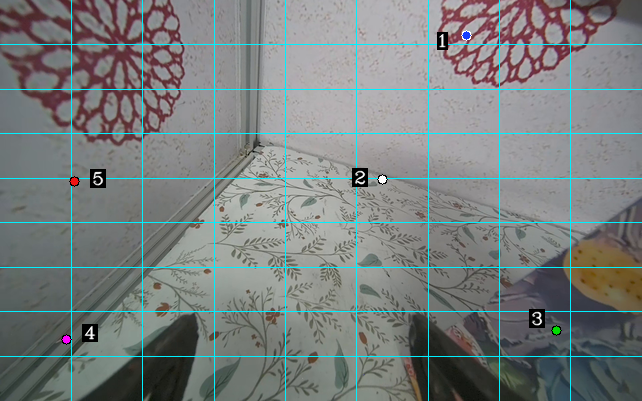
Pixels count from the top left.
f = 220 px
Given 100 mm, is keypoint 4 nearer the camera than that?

Nope

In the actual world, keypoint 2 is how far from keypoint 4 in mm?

438

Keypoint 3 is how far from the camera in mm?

102

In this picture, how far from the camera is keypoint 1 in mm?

336

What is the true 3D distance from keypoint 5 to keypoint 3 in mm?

346

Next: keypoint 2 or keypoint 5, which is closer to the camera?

keypoint 5

